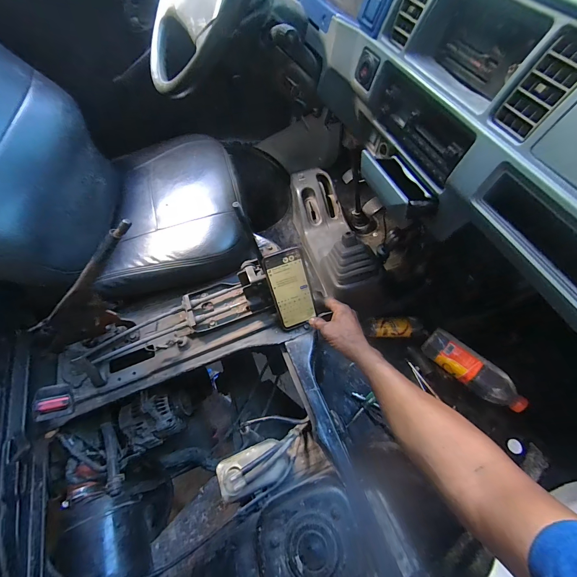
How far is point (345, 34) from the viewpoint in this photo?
47.0cm

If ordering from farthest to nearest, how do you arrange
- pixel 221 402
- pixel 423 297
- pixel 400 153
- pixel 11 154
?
pixel 221 402 > pixel 423 297 > pixel 11 154 > pixel 400 153

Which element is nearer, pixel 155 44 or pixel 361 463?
pixel 155 44

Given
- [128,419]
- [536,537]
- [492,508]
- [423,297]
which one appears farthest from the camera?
[423,297]

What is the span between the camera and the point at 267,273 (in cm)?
56.7

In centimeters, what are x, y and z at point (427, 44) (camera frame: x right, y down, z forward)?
(20.0, -35.0, 42.8)

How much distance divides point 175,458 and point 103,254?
57.5cm

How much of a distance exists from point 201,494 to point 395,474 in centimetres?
43.8

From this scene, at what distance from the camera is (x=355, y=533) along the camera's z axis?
0.460 metres

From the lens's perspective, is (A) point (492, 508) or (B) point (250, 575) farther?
(B) point (250, 575)

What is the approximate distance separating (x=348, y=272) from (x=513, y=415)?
50.5 cm

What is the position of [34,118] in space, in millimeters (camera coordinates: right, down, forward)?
(-490, -329, 578)

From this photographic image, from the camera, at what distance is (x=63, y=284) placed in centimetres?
59.0

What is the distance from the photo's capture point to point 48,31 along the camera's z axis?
0.635 meters

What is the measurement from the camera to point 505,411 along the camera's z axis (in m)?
0.697

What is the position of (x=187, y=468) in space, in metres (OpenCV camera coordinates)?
(-0.266, 0.475, 0.789)

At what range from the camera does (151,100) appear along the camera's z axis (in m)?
0.765

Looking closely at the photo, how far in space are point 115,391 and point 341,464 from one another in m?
0.448

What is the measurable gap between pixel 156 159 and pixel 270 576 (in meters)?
0.900

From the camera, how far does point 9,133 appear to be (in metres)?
0.534

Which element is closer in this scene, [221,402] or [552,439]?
[552,439]

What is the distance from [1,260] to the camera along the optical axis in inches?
20.09

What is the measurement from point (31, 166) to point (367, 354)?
2.262ft
